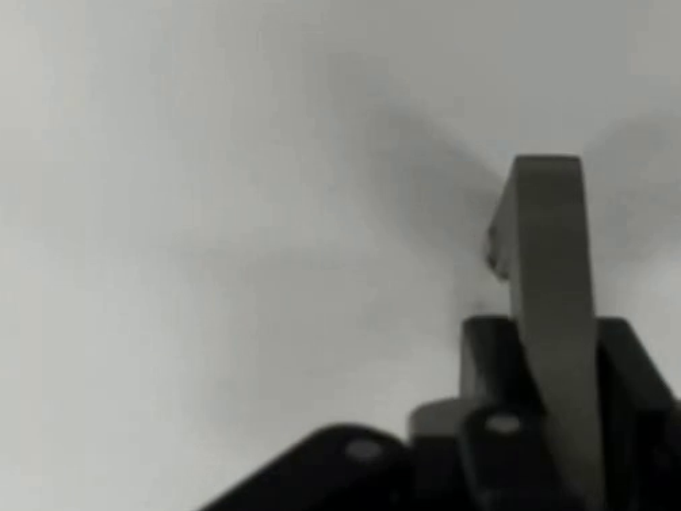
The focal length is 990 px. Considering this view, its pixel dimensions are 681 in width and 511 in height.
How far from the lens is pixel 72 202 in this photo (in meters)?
0.21

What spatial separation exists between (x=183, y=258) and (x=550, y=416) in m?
0.09

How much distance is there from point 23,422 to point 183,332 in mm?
35

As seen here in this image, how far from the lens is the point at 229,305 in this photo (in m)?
0.20

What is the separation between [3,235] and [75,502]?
5.7 centimetres

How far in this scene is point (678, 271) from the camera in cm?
19.7

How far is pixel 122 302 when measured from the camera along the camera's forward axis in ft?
0.66

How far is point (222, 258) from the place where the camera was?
0.20 meters

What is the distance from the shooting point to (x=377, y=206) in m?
0.20

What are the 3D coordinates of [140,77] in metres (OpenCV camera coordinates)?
(-0.043, -0.038, 0.216)

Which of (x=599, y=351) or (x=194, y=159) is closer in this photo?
(x=599, y=351)

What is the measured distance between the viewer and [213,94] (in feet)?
0.70

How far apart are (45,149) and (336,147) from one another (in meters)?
0.06

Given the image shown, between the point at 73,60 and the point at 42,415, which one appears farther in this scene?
the point at 73,60

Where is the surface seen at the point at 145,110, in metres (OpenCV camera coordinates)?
(-0.041, -0.031, 0.213)

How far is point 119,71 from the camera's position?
0.710ft

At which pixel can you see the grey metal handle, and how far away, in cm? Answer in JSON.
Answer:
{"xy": [553, 252], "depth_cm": 15.7}

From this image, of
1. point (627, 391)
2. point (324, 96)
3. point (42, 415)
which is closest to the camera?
point (627, 391)
